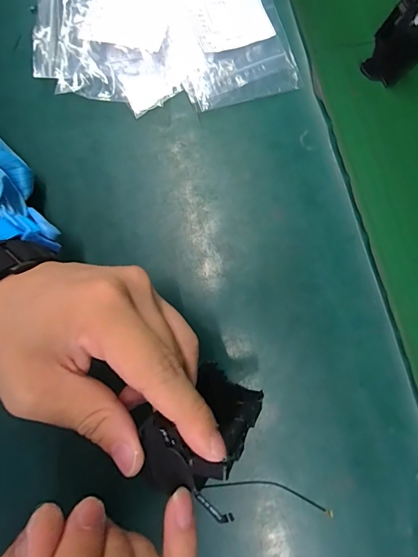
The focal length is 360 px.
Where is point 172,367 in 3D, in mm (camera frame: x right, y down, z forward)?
(-15, 36, 176)

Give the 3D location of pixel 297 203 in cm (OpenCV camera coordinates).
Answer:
(7.5, -6.6, 28.5)

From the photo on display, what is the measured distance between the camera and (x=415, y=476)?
0.28 metres

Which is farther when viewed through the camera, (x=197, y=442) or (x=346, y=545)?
(x=346, y=545)

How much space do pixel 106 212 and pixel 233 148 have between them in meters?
0.12

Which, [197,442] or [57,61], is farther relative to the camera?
[57,61]

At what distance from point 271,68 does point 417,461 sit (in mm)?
329

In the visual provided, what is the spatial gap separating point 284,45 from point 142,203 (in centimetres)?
18.8

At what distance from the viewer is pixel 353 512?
287 mm

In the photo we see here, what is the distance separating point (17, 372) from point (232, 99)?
238 mm

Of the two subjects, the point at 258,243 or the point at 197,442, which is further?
the point at 258,243

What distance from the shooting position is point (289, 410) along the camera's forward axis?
28.8 centimetres

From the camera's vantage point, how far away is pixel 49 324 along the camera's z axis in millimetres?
179

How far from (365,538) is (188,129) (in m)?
0.33

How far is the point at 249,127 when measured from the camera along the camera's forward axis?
0.938ft

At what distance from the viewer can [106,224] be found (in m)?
0.30

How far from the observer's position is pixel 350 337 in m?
0.28

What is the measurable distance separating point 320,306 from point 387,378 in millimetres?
72

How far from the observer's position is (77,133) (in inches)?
11.57

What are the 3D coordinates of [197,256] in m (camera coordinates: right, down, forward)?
(-0.007, -0.023, 0.290)

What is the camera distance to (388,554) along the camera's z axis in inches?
11.15
